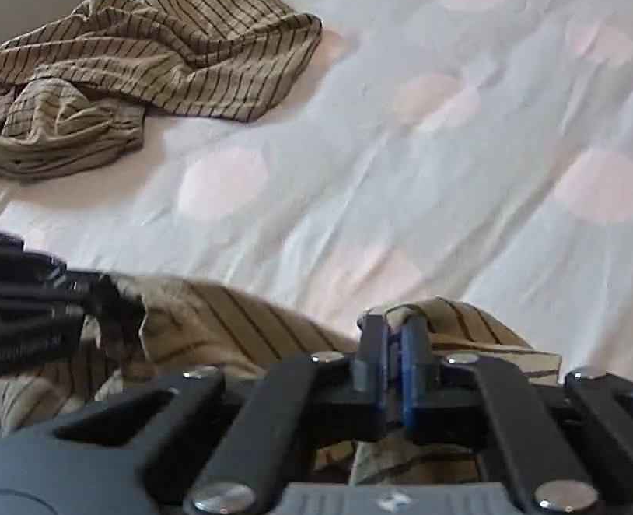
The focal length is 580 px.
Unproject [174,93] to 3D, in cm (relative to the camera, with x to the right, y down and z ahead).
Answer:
(-12.6, -13.7, 47.5)

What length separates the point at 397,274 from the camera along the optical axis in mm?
319

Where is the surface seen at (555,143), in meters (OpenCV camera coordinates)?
(0.163, -0.076, 0.366)

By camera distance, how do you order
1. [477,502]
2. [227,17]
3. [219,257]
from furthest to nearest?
[227,17] → [219,257] → [477,502]

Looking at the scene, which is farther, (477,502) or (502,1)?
(502,1)

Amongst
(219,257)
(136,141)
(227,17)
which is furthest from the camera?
(227,17)

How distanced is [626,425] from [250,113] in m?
0.412

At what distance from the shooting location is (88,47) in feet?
1.691

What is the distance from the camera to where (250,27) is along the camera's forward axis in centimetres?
52.1

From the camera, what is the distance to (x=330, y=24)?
1.722 feet

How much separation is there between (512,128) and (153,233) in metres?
0.257

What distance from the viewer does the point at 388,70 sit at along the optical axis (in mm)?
455

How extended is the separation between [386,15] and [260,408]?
514 mm

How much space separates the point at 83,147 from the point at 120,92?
0.067 metres

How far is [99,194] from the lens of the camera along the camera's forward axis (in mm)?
413

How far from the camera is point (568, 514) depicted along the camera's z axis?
0.176 feet

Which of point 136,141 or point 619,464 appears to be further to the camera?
point 136,141

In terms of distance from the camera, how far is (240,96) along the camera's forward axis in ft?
1.511

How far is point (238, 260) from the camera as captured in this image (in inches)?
13.62

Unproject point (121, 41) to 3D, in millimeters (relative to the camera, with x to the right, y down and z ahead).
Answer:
(-197, -204, 517)

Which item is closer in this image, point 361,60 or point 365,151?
point 365,151

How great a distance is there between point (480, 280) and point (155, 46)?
1.289 feet

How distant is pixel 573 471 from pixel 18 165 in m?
0.494
